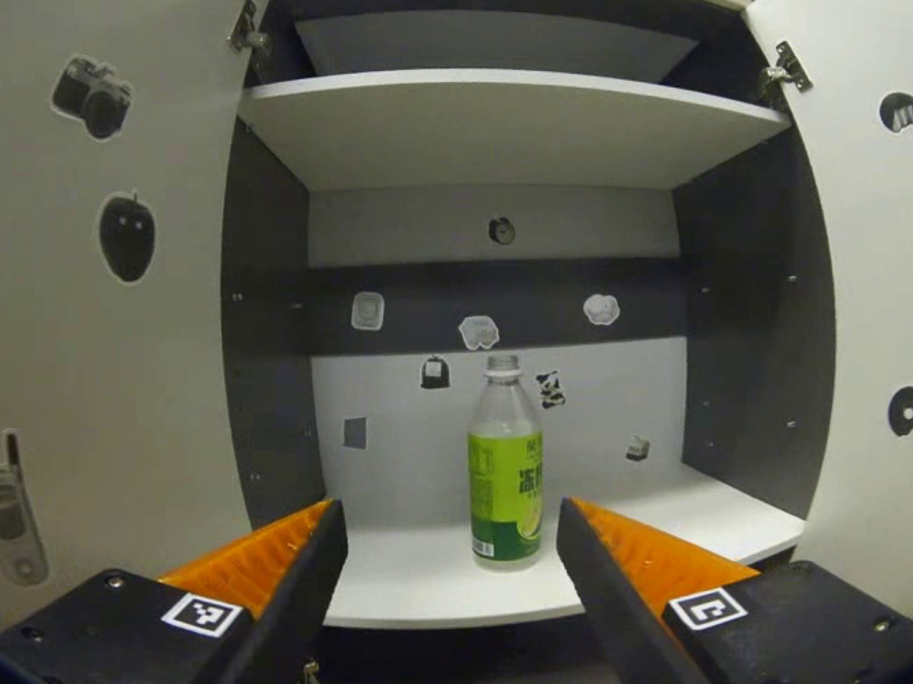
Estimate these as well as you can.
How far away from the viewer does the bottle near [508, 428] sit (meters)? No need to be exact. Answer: Around 0.32 meters.
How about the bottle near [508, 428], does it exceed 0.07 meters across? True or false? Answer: False.
